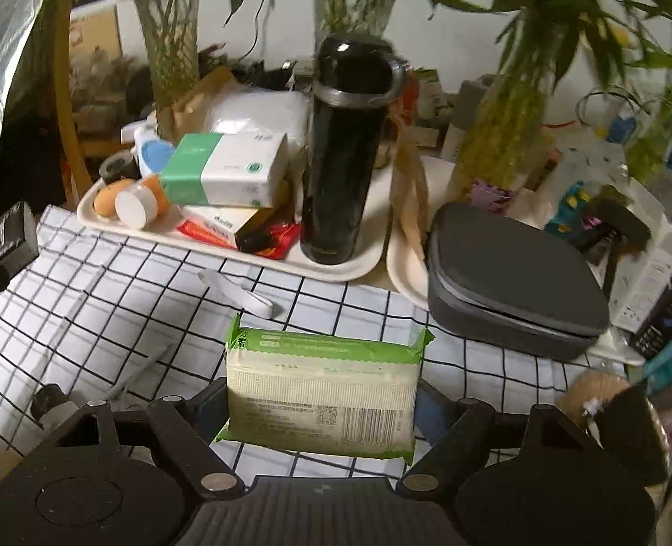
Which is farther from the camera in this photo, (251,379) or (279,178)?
(279,178)

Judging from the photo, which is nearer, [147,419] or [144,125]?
[147,419]

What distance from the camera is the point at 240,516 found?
4.4cm

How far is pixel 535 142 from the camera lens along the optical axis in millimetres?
377

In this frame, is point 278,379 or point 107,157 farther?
point 107,157

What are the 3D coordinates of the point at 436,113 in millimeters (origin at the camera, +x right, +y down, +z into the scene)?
(216, -345, 664)

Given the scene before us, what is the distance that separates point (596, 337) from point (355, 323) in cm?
25.6

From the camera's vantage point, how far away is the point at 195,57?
16.06 inches

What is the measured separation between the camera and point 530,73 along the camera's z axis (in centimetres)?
31.6

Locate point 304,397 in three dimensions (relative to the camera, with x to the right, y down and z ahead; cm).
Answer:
(-1.1, 4.3, 11.4)

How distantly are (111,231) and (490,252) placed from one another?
0.449 metres

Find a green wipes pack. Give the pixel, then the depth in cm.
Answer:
[324, 386], 11.5 cm

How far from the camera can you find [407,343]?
331mm

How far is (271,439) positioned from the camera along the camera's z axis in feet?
0.371

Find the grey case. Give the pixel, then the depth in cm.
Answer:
(515,276), 30.1 cm

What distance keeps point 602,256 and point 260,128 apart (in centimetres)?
50.3

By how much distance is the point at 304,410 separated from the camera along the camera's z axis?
11.4cm

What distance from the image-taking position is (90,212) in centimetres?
39.4

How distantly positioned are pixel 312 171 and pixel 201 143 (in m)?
0.156
